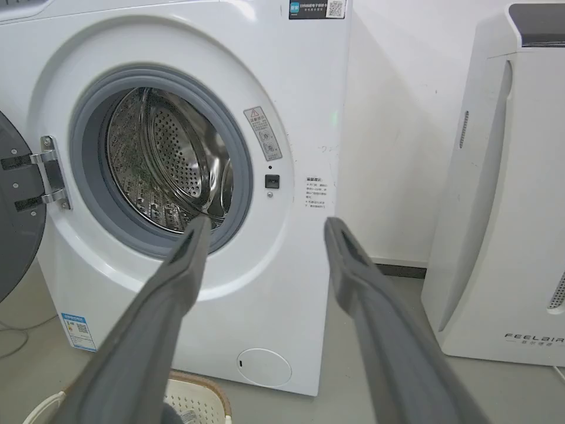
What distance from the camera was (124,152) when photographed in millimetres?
581

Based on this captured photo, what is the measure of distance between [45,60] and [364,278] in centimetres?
57.4

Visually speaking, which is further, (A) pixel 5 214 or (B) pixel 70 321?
(B) pixel 70 321

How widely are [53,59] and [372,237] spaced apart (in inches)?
36.63

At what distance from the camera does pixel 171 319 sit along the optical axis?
0.242 ft

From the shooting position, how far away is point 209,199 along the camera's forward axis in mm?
895

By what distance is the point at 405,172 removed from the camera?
2.936 ft

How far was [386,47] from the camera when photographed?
78.2 cm

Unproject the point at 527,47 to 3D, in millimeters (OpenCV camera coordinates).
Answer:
(381, -256, 456)

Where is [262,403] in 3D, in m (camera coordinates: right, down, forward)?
(-0.042, 0.409, 0.613)

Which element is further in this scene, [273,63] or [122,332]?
[273,63]

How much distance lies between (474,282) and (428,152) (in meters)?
0.400

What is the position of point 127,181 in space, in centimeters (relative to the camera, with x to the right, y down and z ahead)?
(-34.3, -6.7, 61.5)

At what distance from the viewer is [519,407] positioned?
61.5 centimetres

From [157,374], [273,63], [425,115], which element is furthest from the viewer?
[425,115]

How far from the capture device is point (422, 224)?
37.22 inches

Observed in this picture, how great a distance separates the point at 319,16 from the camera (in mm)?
342

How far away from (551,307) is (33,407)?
3.660 ft

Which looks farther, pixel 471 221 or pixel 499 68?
pixel 471 221

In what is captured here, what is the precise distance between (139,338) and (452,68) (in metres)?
0.953

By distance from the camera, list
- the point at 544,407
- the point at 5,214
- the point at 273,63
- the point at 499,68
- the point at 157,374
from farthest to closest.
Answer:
the point at 544,407
the point at 499,68
the point at 5,214
the point at 273,63
the point at 157,374

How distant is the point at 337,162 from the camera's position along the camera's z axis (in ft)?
1.328

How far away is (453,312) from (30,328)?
113.1 centimetres
